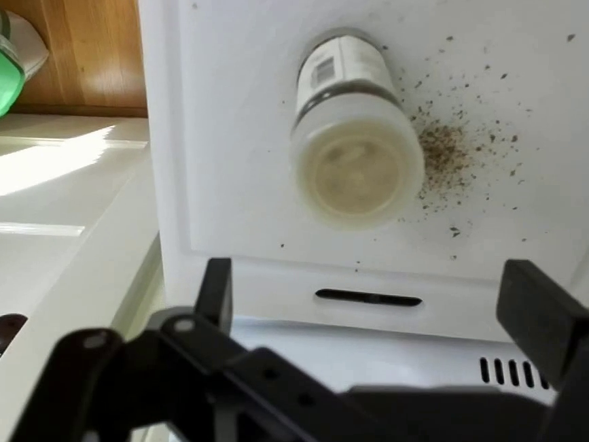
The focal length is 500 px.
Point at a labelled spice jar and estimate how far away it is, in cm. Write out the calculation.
Position in the image: (355, 145)
Endpoints: (291, 153), (401, 109)
Size in pixels = √((401 − 291)² + (153 − 109)²) = 118 px
True size ≈ 3.9 cm
Distance from the camera = focal length × true size / size in pixels = 500 × 3.9 / 118 = 16.5 cm
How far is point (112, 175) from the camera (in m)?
1.075
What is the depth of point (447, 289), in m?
0.330
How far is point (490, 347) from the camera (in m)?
0.379
